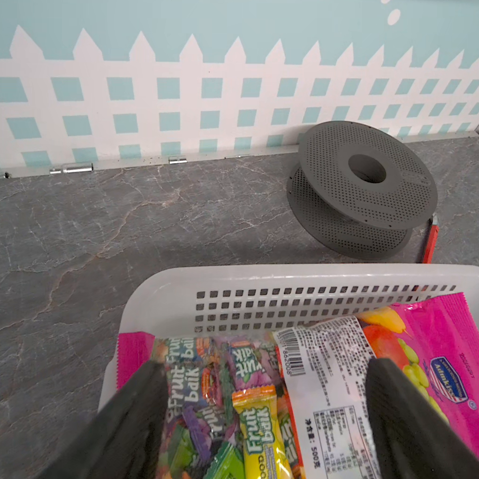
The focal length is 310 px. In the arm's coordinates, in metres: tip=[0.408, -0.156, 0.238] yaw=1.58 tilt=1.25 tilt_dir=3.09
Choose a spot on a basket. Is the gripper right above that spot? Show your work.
Basket: pixel (202, 300)
Spot straight below the gripper: (229, 444)
Offset right in the picture ≈ -0.025 m
Offset up in the picture ≈ 0.094 m
Picture right, in the arm's axes = (cos(yaw), sin(yaw)) = (cos(1.58), sin(1.58)) = (-0.009, 1.000)
Picture up, in the arm's axes = (-sin(yaw), cos(yaw)) = (-1.000, -0.009)
Move = offset right × picture right + offset up × picture up = -0.025 × (-0.009, 1.000) + 0.094 × (-1.000, -0.009) = (-0.094, -0.026) m
Target = tip + move = (0.408, -0.156) + (-0.094, -0.026) = (0.314, -0.182) m
Length of the move = √((-0.094)² + (-0.026)²) = 0.098 m
Lined up (within 0.02 m)? 0.098 ≥ 0.02, so no
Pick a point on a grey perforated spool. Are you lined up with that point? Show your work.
Grey perforated spool: pixel (361, 169)
Spot straight below the gripper: (229, 444)
Offset right in the picture ≈ 0.179 m
Offset up in the picture ≈ 0.323 m
Picture right, in the arm's axes = (cos(yaw), sin(yaw)) = (cos(1.58), sin(1.58)) = (-0.009, 1.000)
Picture up, in the arm's axes = (-sin(yaw), cos(yaw)) = (-1.000, -0.009)
Move = offset right × picture right + offset up × picture up = 0.179 × (-0.009, 1.000) + 0.323 × (-1.000, -0.009) = (-0.325, 0.176) m
Target = tip + move = (0.408, -0.156) + (-0.325, 0.176) = (0.083, 0.020) m
Length of the move = √((-0.325)² + 0.176²) = 0.370 m
Lined up (within 0.02 m)? 0.370 ≥ 0.02, so no
